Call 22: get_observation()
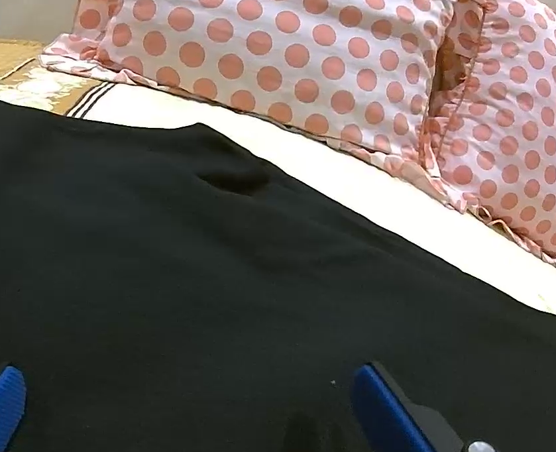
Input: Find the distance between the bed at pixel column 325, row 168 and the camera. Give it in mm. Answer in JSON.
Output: {"result_mm": 406}
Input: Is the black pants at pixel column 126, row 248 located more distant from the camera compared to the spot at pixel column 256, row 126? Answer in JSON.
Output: {"result": false}
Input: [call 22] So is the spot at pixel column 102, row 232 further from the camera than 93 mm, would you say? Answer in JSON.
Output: {"result": true}
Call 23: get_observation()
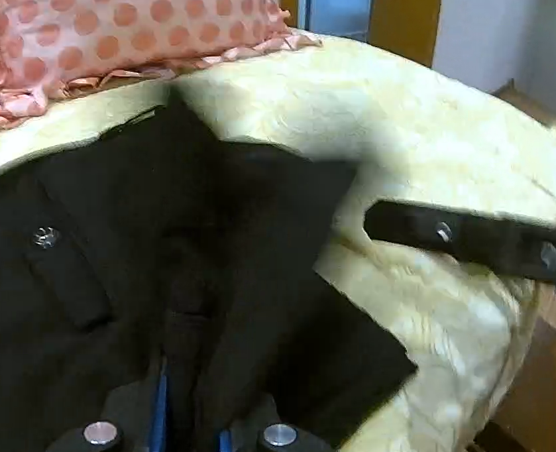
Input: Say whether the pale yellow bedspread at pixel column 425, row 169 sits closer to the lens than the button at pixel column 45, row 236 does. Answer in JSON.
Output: {"result": false}
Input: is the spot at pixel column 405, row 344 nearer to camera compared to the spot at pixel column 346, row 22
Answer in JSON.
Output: {"result": true}
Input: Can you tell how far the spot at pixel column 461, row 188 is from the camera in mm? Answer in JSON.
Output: {"result_mm": 311}
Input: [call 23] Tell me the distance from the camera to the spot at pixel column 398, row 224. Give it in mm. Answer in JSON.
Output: {"result_mm": 167}
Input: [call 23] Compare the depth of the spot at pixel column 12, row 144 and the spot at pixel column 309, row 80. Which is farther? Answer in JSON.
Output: {"result": "spot at pixel column 309, row 80"}
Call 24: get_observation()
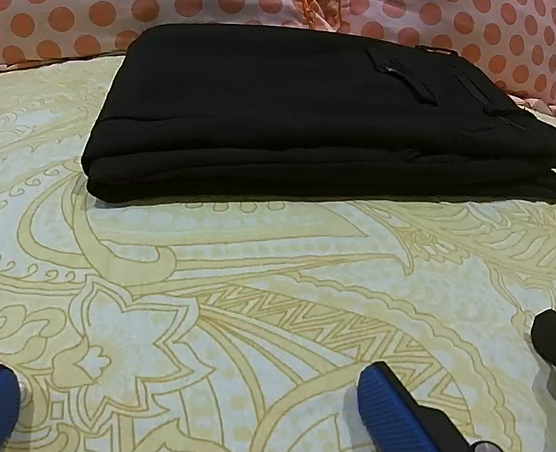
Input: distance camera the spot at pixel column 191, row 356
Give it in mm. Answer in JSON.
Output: {"result_mm": 122}
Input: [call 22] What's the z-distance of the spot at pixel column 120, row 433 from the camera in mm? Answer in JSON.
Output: {"result_mm": 100}
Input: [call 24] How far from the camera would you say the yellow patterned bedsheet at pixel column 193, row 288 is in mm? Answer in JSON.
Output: {"result_mm": 145}
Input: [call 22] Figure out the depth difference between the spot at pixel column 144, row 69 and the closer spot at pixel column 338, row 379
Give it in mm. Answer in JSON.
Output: {"result_mm": 271}
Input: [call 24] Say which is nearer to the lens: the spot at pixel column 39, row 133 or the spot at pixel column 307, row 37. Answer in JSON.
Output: {"result": "spot at pixel column 39, row 133"}
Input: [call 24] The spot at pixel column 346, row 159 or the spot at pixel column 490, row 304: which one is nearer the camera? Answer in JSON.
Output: {"result": "spot at pixel column 490, row 304"}
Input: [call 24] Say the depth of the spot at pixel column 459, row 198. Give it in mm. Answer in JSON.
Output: {"result_mm": 227}
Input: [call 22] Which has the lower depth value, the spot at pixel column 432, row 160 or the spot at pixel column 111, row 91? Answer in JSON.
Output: {"result": "spot at pixel column 111, row 91"}
